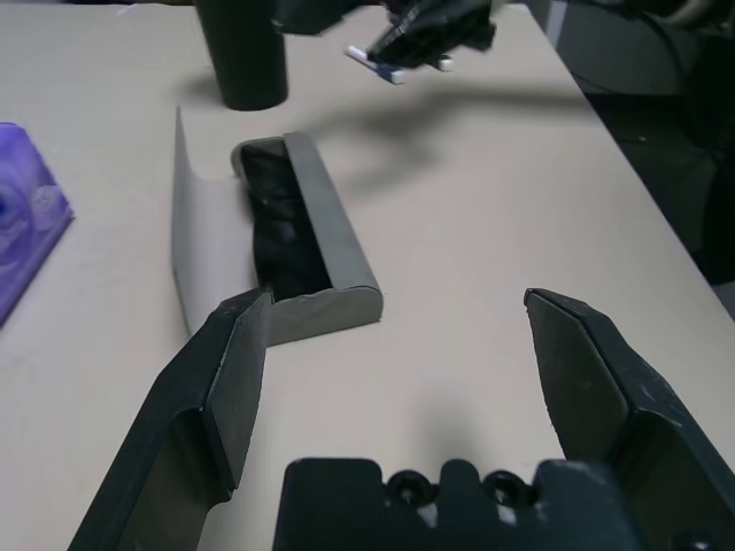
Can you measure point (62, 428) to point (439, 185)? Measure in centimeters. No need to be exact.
24
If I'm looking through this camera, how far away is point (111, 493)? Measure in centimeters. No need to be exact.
6
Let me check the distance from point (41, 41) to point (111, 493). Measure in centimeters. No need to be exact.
70
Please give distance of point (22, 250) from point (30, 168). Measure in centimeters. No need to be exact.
5
